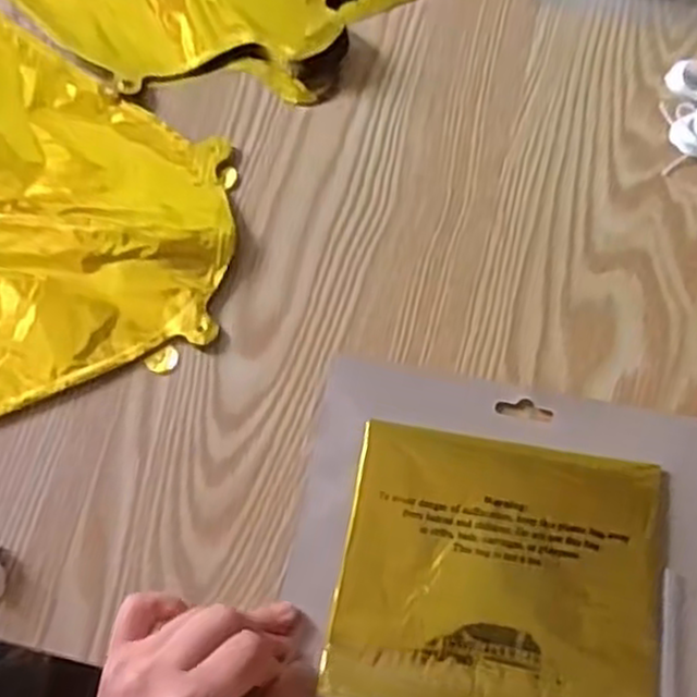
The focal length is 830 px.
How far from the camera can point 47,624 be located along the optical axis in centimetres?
37.3

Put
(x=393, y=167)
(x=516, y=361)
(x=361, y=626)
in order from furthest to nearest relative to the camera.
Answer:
1. (x=393, y=167)
2. (x=516, y=361)
3. (x=361, y=626)

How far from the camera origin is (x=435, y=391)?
16.08 inches

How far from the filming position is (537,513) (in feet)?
1.216

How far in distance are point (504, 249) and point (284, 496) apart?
17.2cm

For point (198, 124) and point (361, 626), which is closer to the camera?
point (361, 626)

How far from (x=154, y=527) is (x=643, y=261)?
279mm

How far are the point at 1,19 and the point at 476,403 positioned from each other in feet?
1.167

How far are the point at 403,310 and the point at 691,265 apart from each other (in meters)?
0.149

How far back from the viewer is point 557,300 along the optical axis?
1.404 ft

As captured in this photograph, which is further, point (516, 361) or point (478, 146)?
point (478, 146)

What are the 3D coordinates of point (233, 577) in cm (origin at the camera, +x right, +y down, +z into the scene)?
(-5.3, 10.8, 37.5)

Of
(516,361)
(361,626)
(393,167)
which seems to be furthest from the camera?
(393,167)

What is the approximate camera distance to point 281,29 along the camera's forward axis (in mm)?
499

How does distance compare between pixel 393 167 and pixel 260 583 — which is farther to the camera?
pixel 393 167

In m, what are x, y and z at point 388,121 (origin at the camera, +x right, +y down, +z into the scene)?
(0.023, -0.120, 0.480)

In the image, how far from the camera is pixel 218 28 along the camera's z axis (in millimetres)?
504

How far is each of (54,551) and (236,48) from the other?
29.5cm

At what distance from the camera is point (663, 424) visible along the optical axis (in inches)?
15.51

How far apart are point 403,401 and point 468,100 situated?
0.595 ft

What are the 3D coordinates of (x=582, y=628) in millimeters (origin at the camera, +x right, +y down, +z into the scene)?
(104, 125, 349)

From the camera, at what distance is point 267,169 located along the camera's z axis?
471 mm

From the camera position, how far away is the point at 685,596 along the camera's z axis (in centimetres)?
35.8
